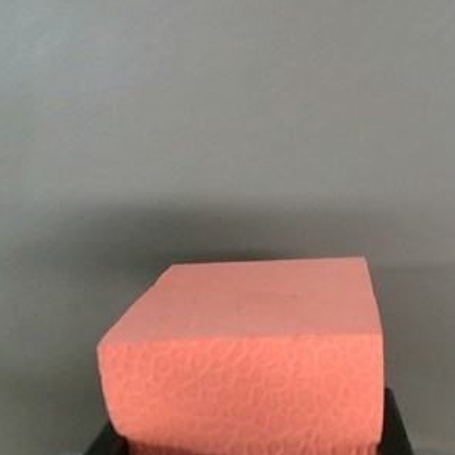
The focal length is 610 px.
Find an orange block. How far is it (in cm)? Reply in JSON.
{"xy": [242, 370], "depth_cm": 12.0}
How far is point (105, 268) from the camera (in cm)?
28.3
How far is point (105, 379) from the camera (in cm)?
12.2
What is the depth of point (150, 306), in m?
0.15
